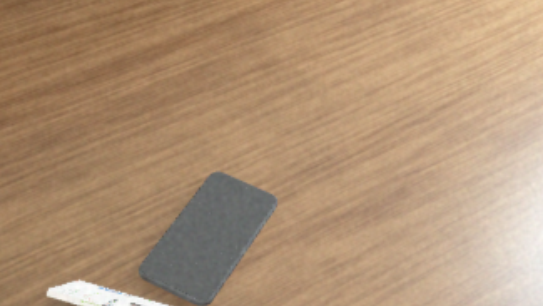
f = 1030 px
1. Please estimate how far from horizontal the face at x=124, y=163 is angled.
0 deg.
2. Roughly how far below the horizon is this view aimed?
44 deg.
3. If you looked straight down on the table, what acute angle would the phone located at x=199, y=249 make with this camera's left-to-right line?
64 deg.
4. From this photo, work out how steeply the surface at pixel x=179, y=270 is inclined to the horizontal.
0 deg.
